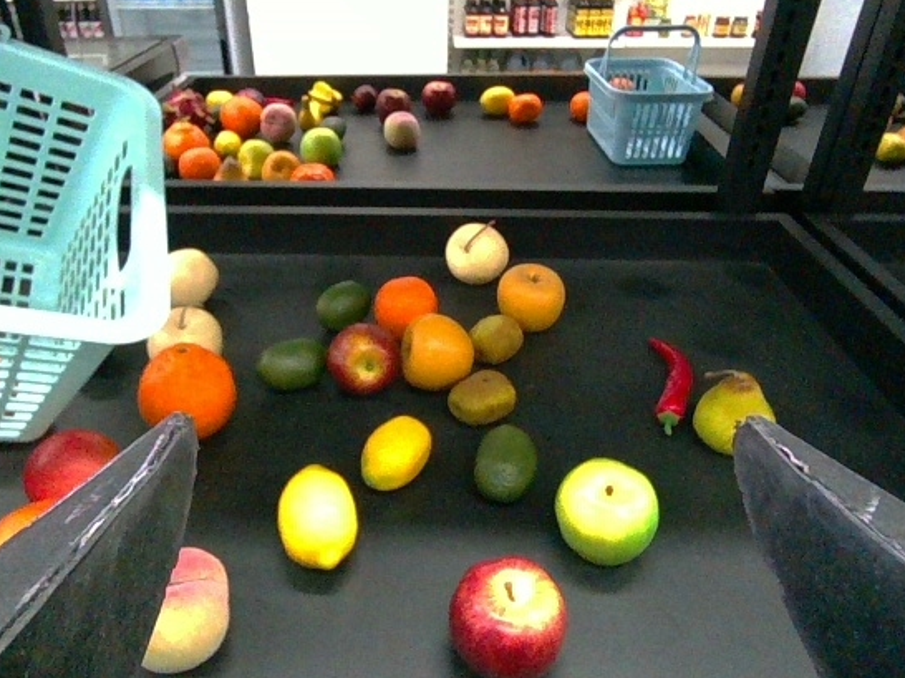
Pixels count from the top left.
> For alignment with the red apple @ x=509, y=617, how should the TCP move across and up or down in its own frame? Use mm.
63 mm to the right, 349 mm down
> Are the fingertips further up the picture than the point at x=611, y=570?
yes
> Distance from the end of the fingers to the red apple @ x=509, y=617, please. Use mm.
409 mm
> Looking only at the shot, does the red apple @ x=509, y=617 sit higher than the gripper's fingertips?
no
